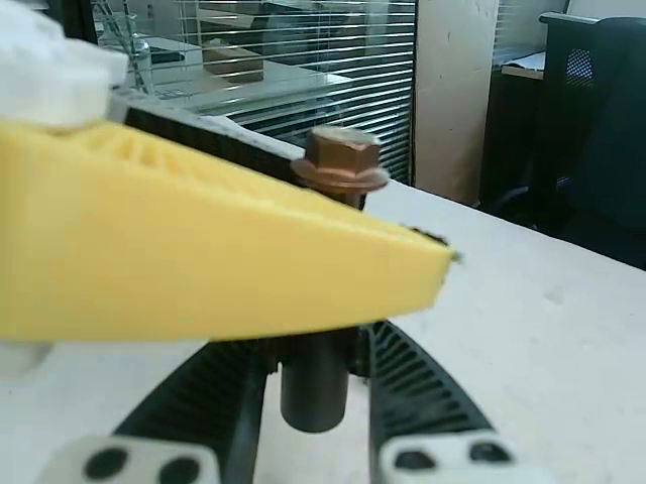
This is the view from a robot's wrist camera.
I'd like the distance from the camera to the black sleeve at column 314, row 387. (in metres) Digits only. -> 0.123
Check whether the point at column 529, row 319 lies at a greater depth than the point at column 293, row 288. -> yes
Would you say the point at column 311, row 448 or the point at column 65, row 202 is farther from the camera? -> point at column 311, row 448
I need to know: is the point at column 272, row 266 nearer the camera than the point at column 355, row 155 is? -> yes
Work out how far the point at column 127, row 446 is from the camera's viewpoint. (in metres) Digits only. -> 0.074
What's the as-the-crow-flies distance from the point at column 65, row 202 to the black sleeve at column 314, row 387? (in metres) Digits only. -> 0.088
